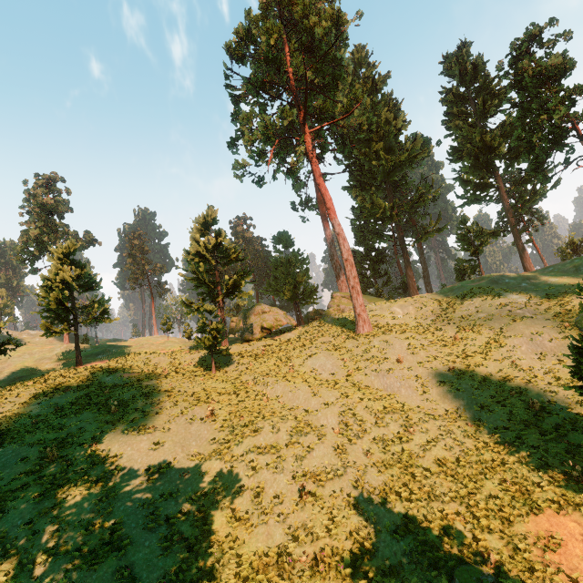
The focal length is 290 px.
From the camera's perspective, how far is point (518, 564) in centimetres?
1023

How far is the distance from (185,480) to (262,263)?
5558 centimetres

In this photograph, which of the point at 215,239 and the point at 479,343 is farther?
the point at 215,239

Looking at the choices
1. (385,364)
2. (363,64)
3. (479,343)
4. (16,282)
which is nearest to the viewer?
(385,364)

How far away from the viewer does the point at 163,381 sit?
2369 centimetres

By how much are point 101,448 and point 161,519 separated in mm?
5856

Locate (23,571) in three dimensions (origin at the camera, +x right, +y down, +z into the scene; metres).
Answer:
(-9.51, 9.93, 10.34)

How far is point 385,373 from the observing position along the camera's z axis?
2203 cm

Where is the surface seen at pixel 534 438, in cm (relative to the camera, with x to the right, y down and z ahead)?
(1276, 773, 1532)

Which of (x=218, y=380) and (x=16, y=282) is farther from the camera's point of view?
(x=16, y=282)

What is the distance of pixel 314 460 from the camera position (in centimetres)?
1530

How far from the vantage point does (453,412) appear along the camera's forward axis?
18.8 meters

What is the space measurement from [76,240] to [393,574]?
66.5 meters

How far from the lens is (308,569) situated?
10.8 m

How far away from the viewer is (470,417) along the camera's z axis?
1811 centimetres

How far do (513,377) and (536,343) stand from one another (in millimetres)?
4459

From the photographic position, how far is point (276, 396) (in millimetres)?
20734

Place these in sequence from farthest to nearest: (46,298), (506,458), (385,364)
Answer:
(46,298) → (385,364) → (506,458)

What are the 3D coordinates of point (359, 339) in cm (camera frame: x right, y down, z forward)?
(645, 455, 2772)

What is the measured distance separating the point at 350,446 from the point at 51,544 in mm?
13422

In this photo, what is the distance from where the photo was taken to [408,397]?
2014cm

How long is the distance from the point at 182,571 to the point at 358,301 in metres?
23.3

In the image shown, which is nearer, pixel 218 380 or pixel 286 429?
pixel 286 429
